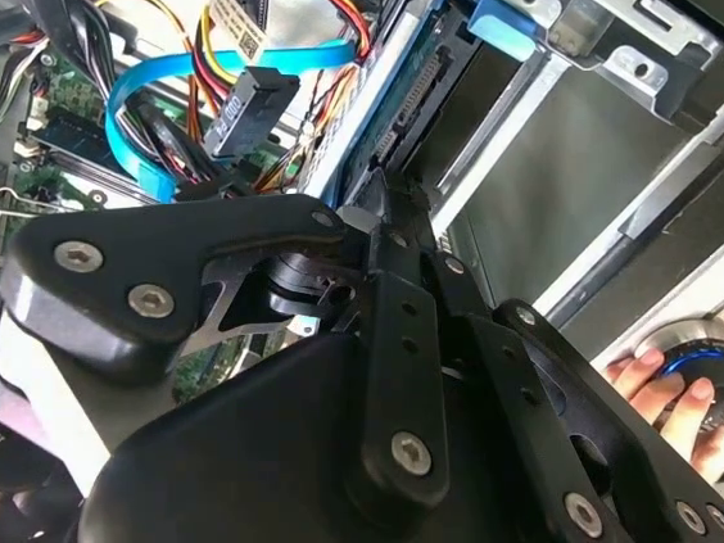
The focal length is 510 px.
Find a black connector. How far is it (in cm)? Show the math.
Pixel: (262, 94)
Endpoints: (224, 158), (276, 70)
Size in pixels = √((276 - 224)² + (158 - 70)²) = 102 px
Actual size ≈ 2.4 cm
Distance from the camera = focal length · actual size / size in pixels = 510 · 2.4 / 102 = 12.0 cm
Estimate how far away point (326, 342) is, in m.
0.08
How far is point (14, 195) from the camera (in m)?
0.29
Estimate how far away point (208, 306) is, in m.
0.10
